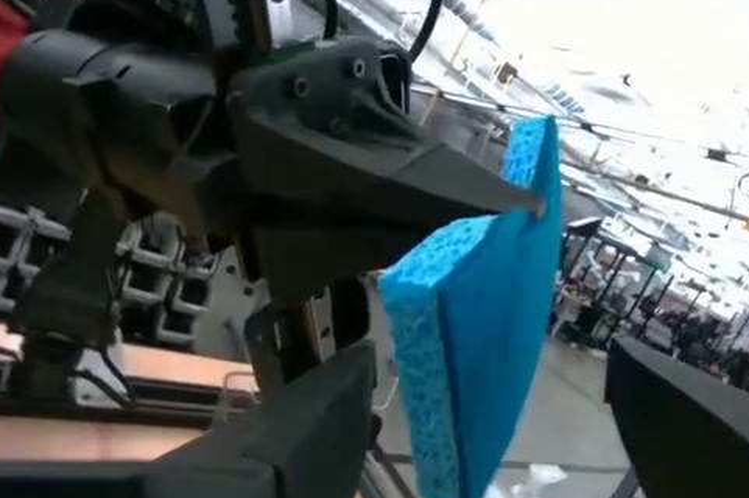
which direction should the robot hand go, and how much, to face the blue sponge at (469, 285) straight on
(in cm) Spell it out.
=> left by zero centimetres and up by two centimetres
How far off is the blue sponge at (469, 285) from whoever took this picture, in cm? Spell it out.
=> ten centimetres
